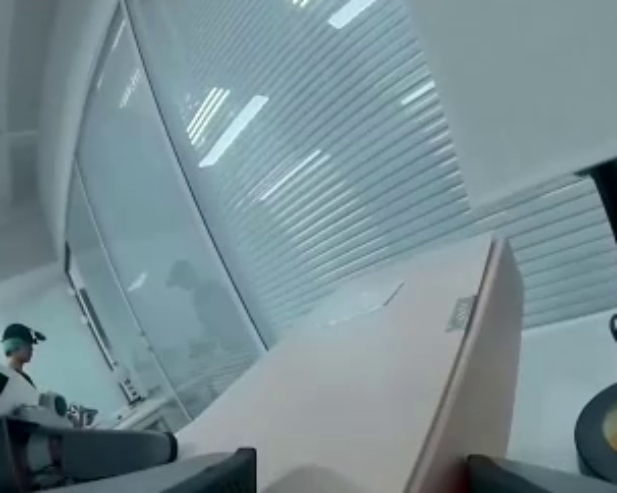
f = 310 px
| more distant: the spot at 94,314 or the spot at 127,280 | the spot at 94,314 |
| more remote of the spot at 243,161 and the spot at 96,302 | the spot at 96,302 |
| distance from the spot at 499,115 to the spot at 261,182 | 0.67 metres |
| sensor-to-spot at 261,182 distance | 0.76 metres |
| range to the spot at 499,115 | 0.12 metres |
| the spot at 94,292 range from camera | 2.20 metres |
